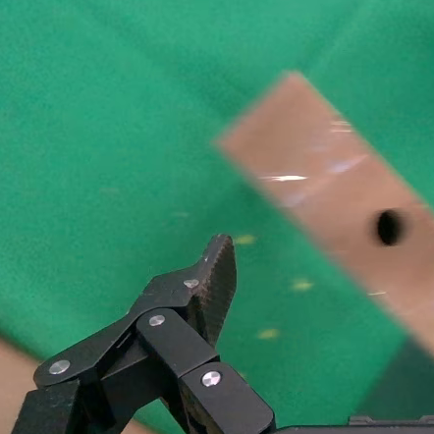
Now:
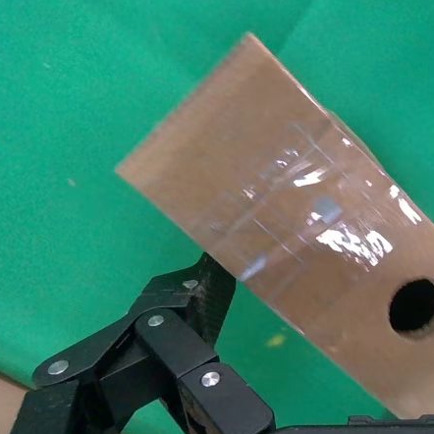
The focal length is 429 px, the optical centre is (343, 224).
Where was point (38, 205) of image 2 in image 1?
[75, 210]
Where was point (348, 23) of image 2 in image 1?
[334, 83]
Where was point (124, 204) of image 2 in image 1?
[146, 213]
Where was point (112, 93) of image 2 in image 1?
[147, 124]
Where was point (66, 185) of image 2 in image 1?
[100, 194]
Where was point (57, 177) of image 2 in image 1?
[94, 187]
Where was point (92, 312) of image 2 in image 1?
[108, 304]
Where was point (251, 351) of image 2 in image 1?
[241, 347]
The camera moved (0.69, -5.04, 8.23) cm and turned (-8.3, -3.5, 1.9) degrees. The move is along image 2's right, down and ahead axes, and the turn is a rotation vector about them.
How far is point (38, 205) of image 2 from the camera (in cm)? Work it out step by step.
In image 1: (75, 210)
Lens distortion: small
Without the rotation = (75, 210) rotated by (8.3, 3.5, -1.9) degrees = (106, 157)
Shift in x = 106 - 38 = 68 px
Pixels from centre = 106 - 343 = -237 px
Depth = (focal length × move right - pixels from centre × move ahead) / shift = (429 × 0.69 - (-237) × 8.23) / 68 = (296.01 - (-1950.51)) / 68 = 2246.52 / 68 = 33.0 cm
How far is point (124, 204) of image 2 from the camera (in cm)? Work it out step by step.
In image 1: (146, 213)
Lens distortion: small
Without the rotation = (146, 213) rotated by (8.3, 3.5, -1.9) degrees = (173, 157)
Shift in x = 173 - 124 = 49 px
Pixels from centre = 173 - 343 = -170 px
Depth = (focal length × move right - pixels from centre × move ahead) / shift = (429 × 0.69 - (-170) × 8.23) / 49 = (296.01 - (-1399.1)) / 49 = 1695.11 / 49 = 34.6 cm
